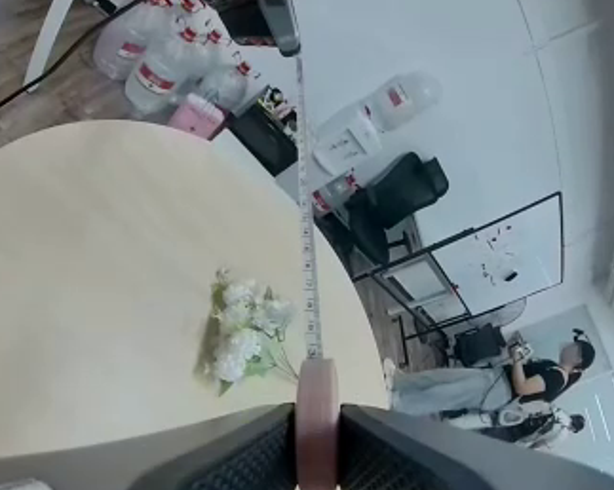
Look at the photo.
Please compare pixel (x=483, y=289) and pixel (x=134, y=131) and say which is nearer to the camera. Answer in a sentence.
When pixel (x=483, y=289) and pixel (x=134, y=131) are compared by distance to the camera, the closer is pixel (x=134, y=131).

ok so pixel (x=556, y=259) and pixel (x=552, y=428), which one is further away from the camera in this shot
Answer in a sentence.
When pixel (x=556, y=259) and pixel (x=552, y=428) are compared by camera distance, the farther is pixel (x=552, y=428).

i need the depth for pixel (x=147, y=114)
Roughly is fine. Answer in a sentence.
The distance between the lens and pixel (x=147, y=114) is 1.5 m.

